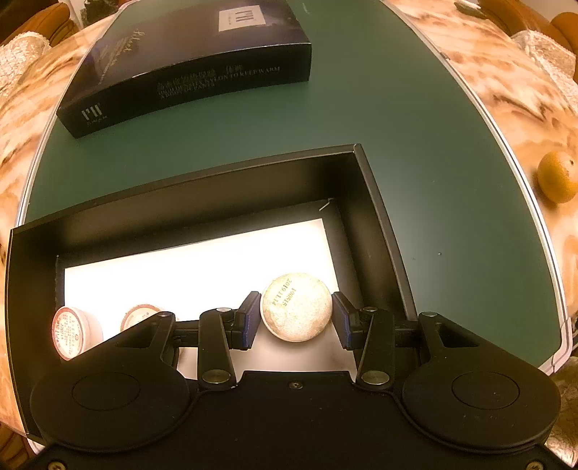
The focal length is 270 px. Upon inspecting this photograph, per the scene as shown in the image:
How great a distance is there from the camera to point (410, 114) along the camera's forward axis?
235mm

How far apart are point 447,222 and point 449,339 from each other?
0.148 m

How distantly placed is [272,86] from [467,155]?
20.6 cm

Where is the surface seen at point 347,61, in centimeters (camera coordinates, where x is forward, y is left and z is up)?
(26.2, -6.0, 19.6)

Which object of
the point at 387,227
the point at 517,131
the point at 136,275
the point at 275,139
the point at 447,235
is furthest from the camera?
the point at 517,131

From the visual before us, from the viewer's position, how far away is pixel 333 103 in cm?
23.4

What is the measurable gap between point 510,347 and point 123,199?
307mm

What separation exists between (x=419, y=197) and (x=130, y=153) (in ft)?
0.844

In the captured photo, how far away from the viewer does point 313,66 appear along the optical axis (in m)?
0.255

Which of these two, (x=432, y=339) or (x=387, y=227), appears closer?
(x=432, y=339)

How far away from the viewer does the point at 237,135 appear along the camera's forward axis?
21.7 centimetres

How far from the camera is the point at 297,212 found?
7.42 inches

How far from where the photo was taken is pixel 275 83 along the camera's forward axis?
0.239m

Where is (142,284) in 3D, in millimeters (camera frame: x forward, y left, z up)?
(168, 109, -37)

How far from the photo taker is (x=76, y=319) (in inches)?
5.18

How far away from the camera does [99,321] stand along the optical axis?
156mm

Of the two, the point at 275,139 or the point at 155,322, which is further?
the point at 275,139

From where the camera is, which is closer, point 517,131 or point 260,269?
point 260,269

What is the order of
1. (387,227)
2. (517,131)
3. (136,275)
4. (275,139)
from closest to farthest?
(387,227) → (136,275) → (275,139) → (517,131)

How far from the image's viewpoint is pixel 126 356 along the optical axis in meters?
0.060

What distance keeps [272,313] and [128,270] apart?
11.8cm

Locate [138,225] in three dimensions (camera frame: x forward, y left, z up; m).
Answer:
(0.162, 0.107, 0.005)

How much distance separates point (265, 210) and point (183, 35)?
0.213 metres
